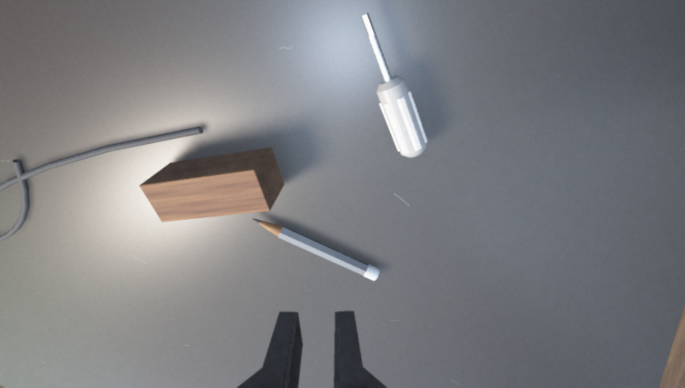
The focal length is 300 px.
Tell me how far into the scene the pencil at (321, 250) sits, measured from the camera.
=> That's 24 cm.
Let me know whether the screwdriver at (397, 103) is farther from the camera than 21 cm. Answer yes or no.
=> No.
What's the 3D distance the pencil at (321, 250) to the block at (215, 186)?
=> ~9 cm
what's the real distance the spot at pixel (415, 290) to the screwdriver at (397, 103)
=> The distance is about 17 cm.
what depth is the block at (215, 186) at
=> Looks like 19 cm.
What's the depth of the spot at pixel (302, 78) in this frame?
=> Maybe 18 cm.
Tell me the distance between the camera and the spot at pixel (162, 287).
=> Approximately 30 cm.
